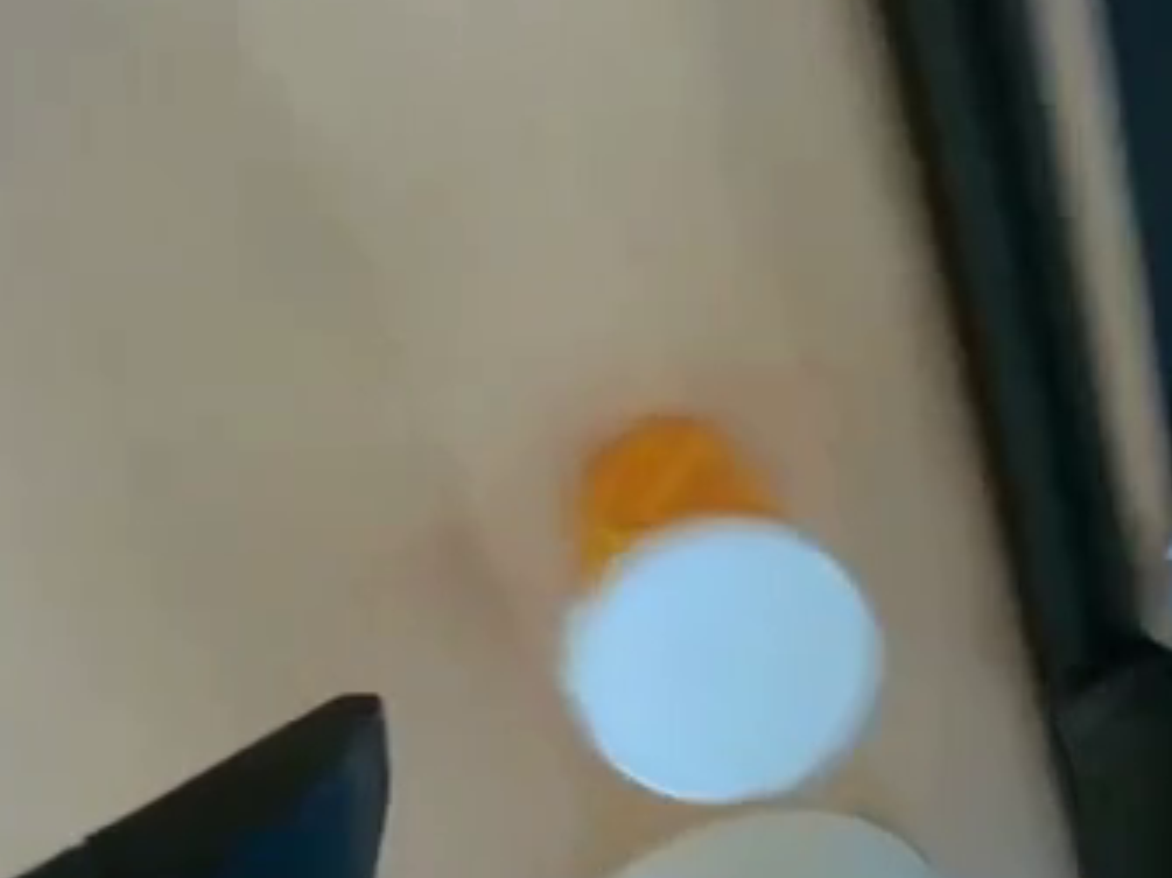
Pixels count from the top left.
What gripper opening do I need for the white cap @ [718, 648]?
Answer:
about 1.8 inches
